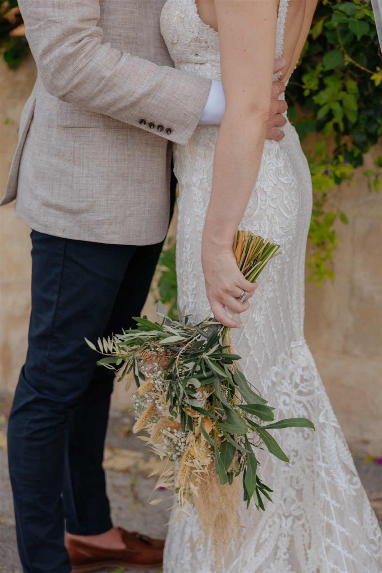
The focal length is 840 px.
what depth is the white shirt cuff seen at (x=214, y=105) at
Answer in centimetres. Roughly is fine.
approximately 157 centimetres
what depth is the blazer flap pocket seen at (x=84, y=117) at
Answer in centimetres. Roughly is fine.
approximately 163 centimetres
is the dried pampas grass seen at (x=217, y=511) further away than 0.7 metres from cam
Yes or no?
yes
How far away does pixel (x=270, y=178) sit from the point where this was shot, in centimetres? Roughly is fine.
approximately 161 centimetres
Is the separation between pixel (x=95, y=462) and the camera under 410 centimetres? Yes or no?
yes
